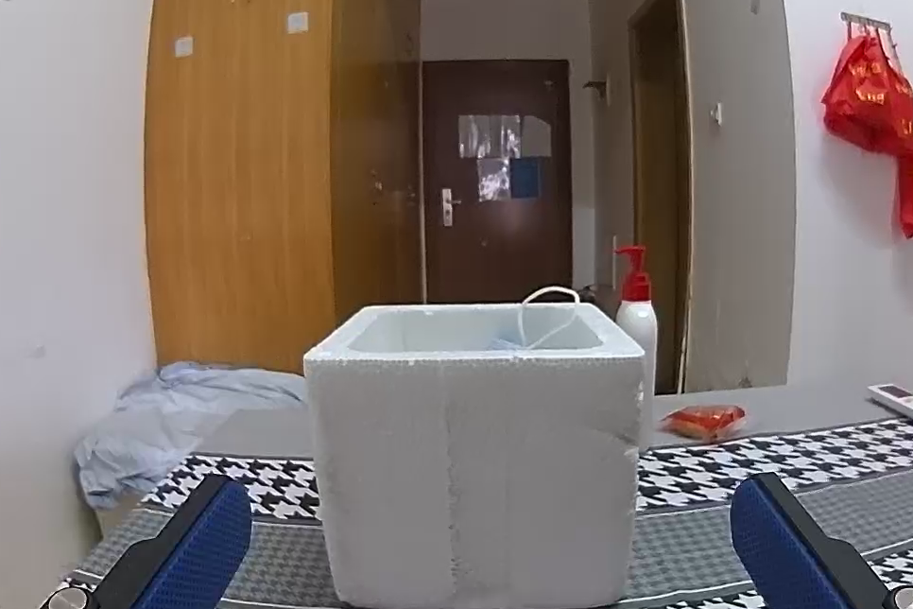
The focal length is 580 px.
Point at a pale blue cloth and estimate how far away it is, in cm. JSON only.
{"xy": [166, 410], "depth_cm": 129.8}
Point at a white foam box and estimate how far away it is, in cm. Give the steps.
Pixel: (476, 475)
Edges: (316, 461), (637, 454)
Apparent size = √((637 - 316)² + (461 - 454)²) = 321 px
True size ≈ 17.4 cm
Distance = focal length · true size / apparent size = 580 · 17.4 / 321 = 31.4 cm
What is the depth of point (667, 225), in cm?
292.2
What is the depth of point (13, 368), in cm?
91.6
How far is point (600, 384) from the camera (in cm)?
29.2
